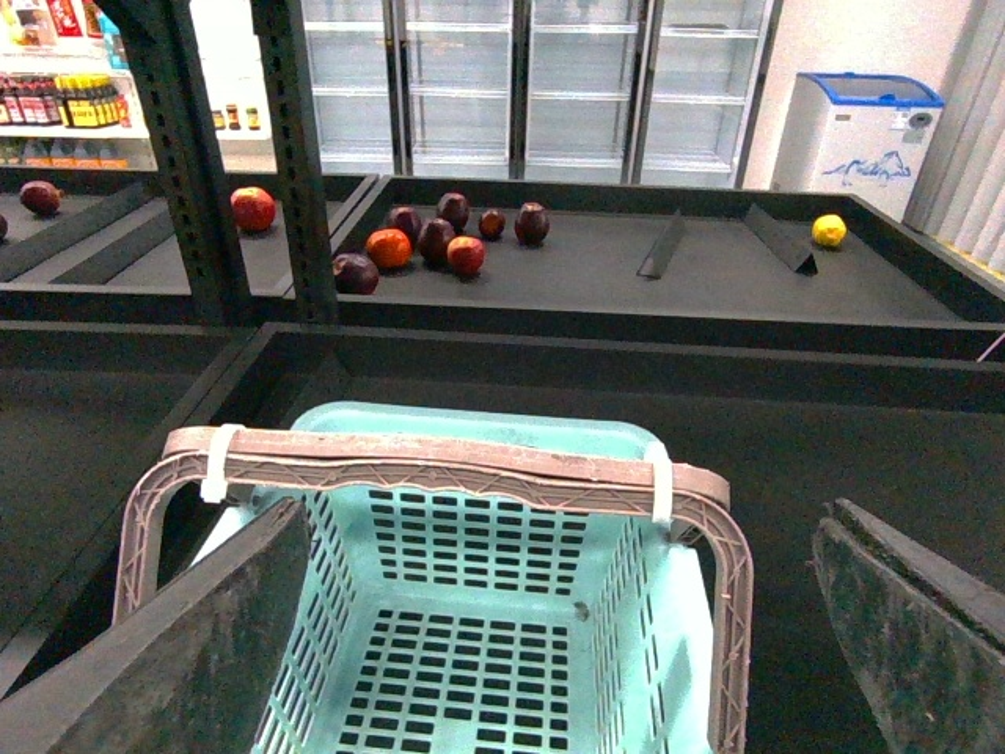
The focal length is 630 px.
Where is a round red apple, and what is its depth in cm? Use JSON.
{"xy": [465, 252], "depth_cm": 123.3}
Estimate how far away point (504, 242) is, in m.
1.445
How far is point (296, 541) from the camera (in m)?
0.096
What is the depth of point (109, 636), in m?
0.068
